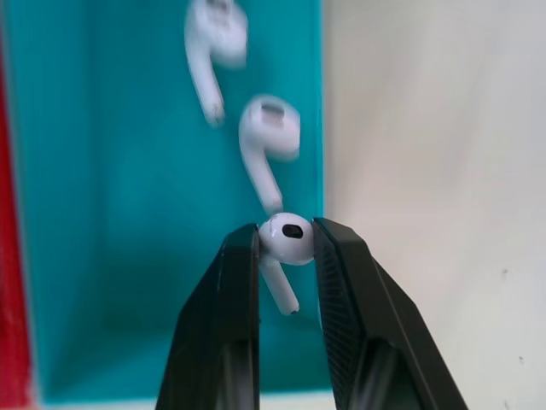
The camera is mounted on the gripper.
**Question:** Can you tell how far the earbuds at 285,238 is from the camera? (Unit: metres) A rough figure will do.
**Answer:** 0.09 m

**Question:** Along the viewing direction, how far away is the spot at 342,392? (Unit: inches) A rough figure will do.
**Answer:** 3 in

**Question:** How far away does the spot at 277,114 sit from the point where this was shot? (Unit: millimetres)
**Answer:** 104 mm

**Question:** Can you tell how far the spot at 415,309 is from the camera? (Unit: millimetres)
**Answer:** 64 mm

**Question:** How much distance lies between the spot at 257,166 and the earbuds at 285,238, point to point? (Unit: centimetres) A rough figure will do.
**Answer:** 3 cm

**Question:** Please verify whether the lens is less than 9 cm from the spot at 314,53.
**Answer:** No

